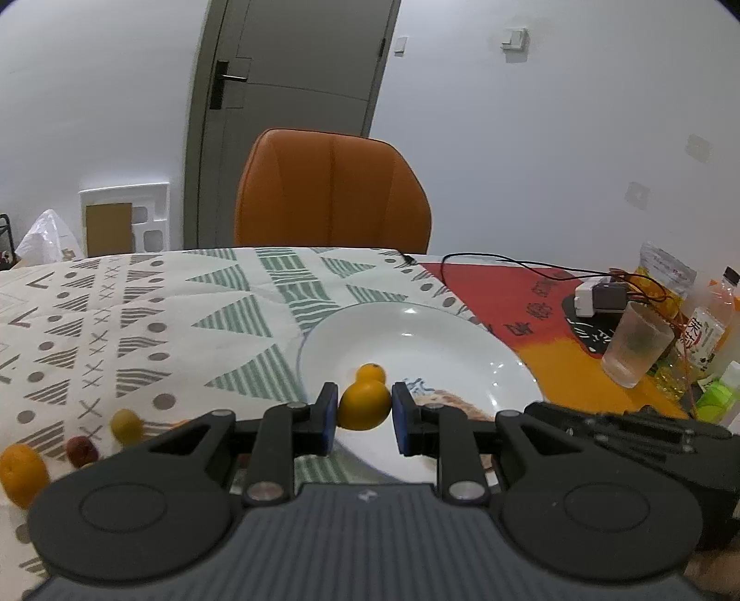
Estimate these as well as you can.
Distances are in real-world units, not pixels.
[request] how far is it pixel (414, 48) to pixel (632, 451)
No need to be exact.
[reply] Around 165 cm.
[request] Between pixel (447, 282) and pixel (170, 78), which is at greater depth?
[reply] Pixel (170, 78).
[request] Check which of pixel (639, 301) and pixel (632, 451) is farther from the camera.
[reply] Pixel (639, 301).
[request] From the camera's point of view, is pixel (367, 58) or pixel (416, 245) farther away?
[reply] Pixel (367, 58).
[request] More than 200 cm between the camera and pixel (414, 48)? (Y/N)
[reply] N.
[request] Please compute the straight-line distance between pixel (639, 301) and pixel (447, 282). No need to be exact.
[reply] Around 36 cm.
